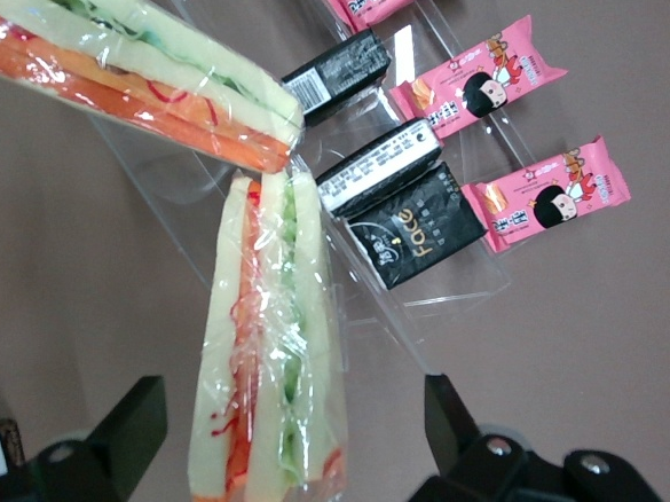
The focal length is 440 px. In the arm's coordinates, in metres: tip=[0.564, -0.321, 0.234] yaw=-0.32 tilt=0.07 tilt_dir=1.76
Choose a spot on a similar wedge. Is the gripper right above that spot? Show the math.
Similar wedge: pixel (128, 61)
Going straight down, the gripper lands at: (301, 368)
Offset right in the picture ≈ -0.066 m
Offset up in the picture ≈ 0.117 m
Picture right, in the arm's axes = (cos(yaw), sin(yaw)) = (cos(-0.32), sin(-0.32)) = (0.949, -0.315)
Picture up, in the arm's axes = (-sin(yaw), cos(yaw)) = (0.315, 0.949)
Move = offset right · picture right + offset up · picture up = -0.066 · (0.949, -0.315) + 0.117 · (0.315, 0.949) = (-0.026, 0.132) m
Target = tip + move = (0.564, -0.321) + (-0.026, 0.132) = (0.538, -0.189) m
Length of the move = √((-0.026)² + 0.132²) = 0.135 m
Lined up (within 0.02 m)? 0.135 ≥ 0.02, so no
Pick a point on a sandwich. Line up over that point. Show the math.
Sandwich: pixel (267, 343)
Going straight down, the gripper lands at: (301, 368)
Offset right in the picture ≈ -0.013 m
Offset up in the picture ≈ 0.008 m
Picture right, in the arm's axes = (cos(yaw), sin(yaw)) = (cos(-0.32), sin(-0.32)) = (0.949, -0.315)
Picture up, in the arm's axes = (-sin(yaw), cos(yaw)) = (0.315, 0.949)
Move = offset right · picture right + offset up · picture up = -0.013 · (0.949, -0.315) + 0.008 · (0.315, 0.949) = (-0.010, 0.012) m
Target = tip + move = (0.564, -0.321) + (-0.010, 0.012) = (0.554, -0.309) m
Length of the move = √((-0.010)² + 0.012²) = 0.016 m
Lined up before the move (within 0.02 m)? 0.016 < 0.02, so yes
